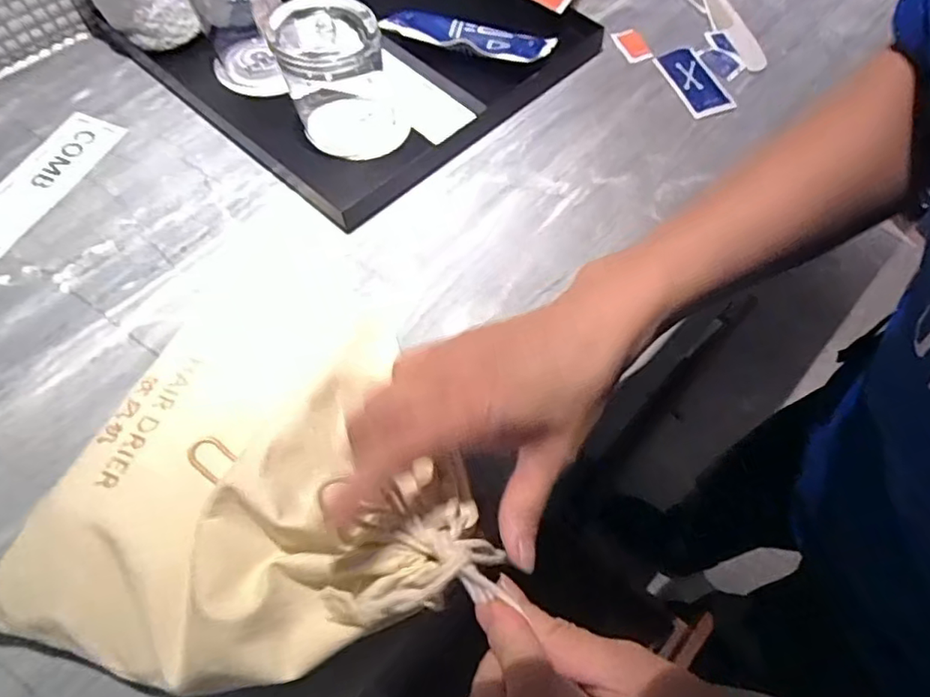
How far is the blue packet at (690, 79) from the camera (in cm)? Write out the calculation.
Edge pixels: (671, 51), (717, 114)
True span ≈ 7.4 cm
Span in pixels = sqrt((717 - 671)^2 + (114 - 51)^2) = 78 px
Focal length ≈ 580 px
Depth = focal length * true span / span in pixels = 580 * 7.4 / 78 = 55.0 cm
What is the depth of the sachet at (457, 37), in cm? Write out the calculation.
Edge pixels: (380, 20), (549, 54)
True span ≈ 15.3 cm
Span in pixels = sqrt((549 - 380)^2 + (54 - 20)^2) = 172 px
Depth = focal length * true span / span in pixels = 580 * 15.3 / 172 = 51.6 cm
